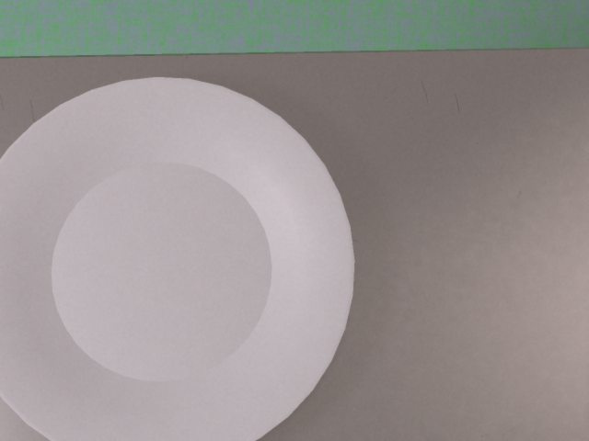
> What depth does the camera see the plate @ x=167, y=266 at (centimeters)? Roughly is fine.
Around 63 cm
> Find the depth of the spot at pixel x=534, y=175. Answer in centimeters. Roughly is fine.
Around 65 cm
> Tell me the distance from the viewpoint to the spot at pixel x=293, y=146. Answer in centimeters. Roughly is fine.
Around 63 cm
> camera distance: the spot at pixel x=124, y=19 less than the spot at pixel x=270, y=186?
Nope
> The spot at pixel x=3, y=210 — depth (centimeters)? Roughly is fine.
Around 63 cm
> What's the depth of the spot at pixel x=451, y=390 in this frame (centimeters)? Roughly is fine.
Around 62 cm
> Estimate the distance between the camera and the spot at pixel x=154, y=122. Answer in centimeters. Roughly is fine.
Around 64 cm
